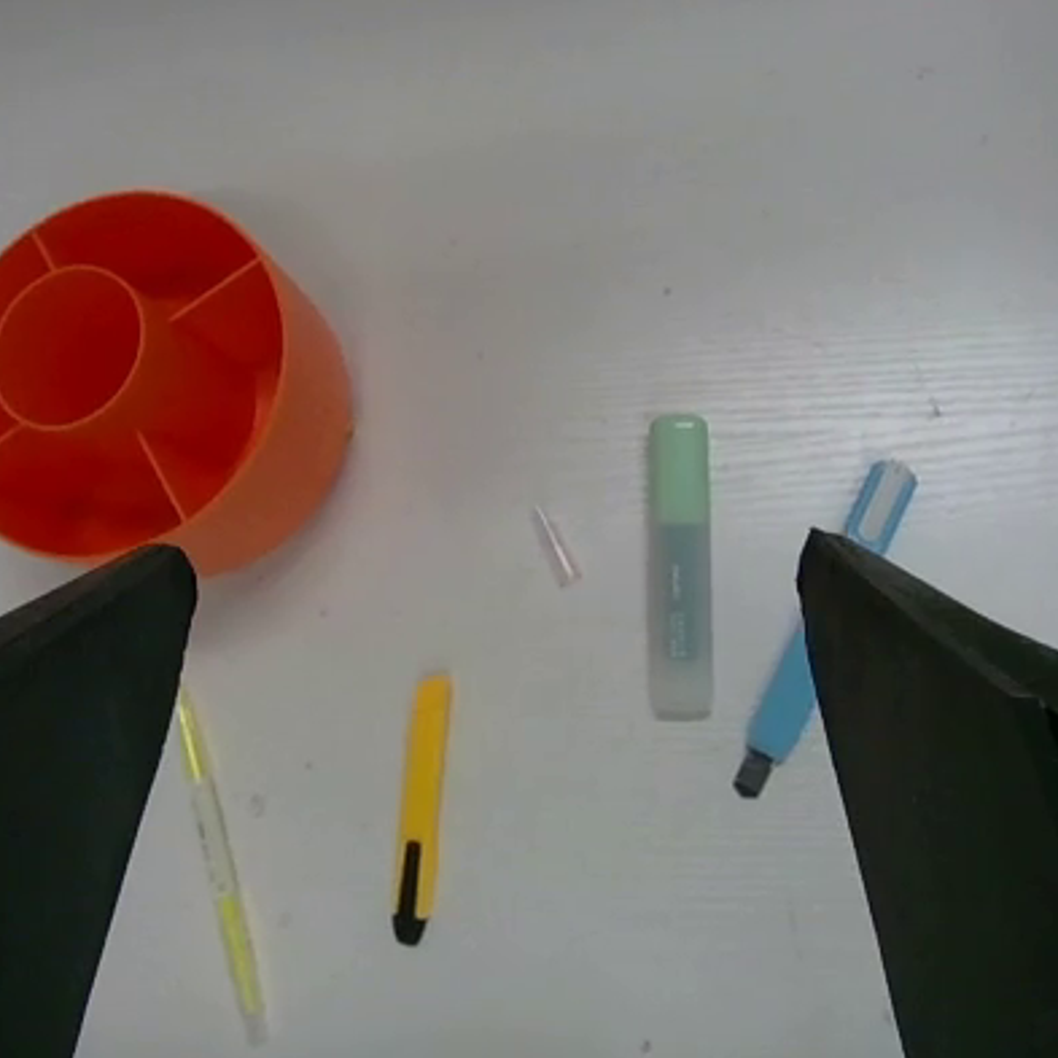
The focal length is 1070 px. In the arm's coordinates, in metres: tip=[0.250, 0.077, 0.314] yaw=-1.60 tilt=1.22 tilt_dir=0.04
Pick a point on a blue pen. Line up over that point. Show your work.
Blue pen: at (784, 712)
Where the gripper would land: (666, 711)
Gap right in the image ≈ 0.046 m
Gap up in the image ≈ -0.002 m
Image right, in the arm's axes = (cos(yaw), sin(yaw)) = (cos(-1.60), sin(-1.60)) = (-0.029, -1.000)
Image up, in the arm's axes = (-sin(yaw), cos(yaw)) = (1.000, -0.029)
Move = gap right * image right + gap up * image up = 0.046 * (-0.029, -1.000) + (-0.002) * (1.000, -0.029) = (-0.003, -0.046) m
Goal = tip + move = (0.250, 0.077) + (-0.003, -0.046) = (0.247, 0.031) m
Length of the move = sqrt((-0.003)^2 + (-0.046)^2) = 0.046 m
Lined up before the move (within 0.02 m)? 0.046 >= 0.02, so no
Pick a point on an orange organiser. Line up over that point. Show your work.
Orange organiser: at (144, 389)
Where the gripper would land: (666, 711)
Gap right in the image ≈ -0.169 m
Gap up in the image ≈ 0.107 m
Image right, in the arm's axes = (cos(yaw), sin(yaw)) = (cos(-1.60), sin(-1.60)) = (-0.029, -1.000)
Image up, in the arm's axes = (-sin(yaw), cos(yaw)) = (1.000, -0.029)
Move = gap right * image right + gap up * image up = -0.169 * (-0.029, -1.000) + 0.107 * (1.000, -0.029) = (0.112, 0.166) m
Goal = tip + move = (0.250, 0.077) + (0.112, 0.166) = (0.362, 0.243) m
Length of the move = sqrt(0.112^2 + 0.166^2) = 0.200 m
Lined up before the move (within 0.02 m)? 0.200 >= 0.02, so no
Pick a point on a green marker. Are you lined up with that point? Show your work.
Green marker: at (677, 437)
Where the gripper would land: (666, 711)
Gap right in the image ≈ 0.012 m
Gap up in the image ≈ 0.108 m
Image right, in the arm's axes = (cos(yaw), sin(yaw)) = (cos(-1.60), sin(-1.60)) = (-0.029, -1.000)
Image up, in the arm's axes = (-sin(yaw), cos(yaw)) = (1.000, -0.029)
Move = gap right * image right + gap up * image up = 0.012 * (-0.029, -1.000) + 0.108 * (1.000, -0.029) = (0.108, -0.015) m
Goal = tip + move = (0.250, 0.077) + (0.108, -0.015) = (0.358, 0.062) m
Length of the move = sqrt(0.108^2 + (-0.015)^2) = 0.109 m
Lined up (within 0.02 m)? 0.109 >= 0.02, so no
